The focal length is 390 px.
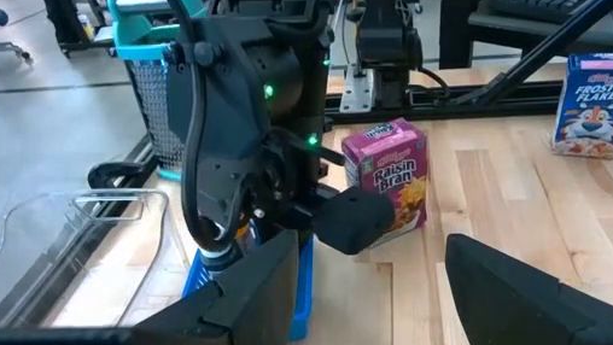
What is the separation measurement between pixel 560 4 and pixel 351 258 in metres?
0.601

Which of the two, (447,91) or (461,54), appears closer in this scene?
(447,91)

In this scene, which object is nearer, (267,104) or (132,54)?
(267,104)

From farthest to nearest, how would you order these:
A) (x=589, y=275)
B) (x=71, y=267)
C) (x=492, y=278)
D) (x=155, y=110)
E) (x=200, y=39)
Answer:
(x=155, y=110) > (x=71, y=267) > (x=589, y=275) > (x=200, y=39) > (x=492, y=278)

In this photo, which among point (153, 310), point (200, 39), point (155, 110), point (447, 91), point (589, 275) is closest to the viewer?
point (200, 39)

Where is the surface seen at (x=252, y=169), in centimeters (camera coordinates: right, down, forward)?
(-3.3, -0.2, 25.1)

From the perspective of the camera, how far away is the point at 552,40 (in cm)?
50.1

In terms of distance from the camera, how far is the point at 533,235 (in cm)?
39.2

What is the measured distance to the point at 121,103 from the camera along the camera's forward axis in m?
2.830

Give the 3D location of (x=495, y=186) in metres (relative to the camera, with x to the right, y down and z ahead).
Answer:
(0.231, 0.017, 0.460)

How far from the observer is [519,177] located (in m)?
0.464

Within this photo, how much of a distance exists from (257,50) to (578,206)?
1.308ft

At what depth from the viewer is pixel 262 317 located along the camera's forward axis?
0.074 meters

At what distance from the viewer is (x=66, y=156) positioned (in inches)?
92.92

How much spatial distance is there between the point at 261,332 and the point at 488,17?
82.8cm

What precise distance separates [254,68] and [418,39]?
414mm

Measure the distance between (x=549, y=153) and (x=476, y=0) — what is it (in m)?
0.413

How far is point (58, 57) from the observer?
3.771 metres

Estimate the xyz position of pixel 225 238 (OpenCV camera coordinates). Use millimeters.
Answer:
(-53, 44, 264)

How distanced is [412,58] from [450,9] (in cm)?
33.1

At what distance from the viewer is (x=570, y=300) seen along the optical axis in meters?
0.063

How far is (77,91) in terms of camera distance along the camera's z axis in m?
3.092
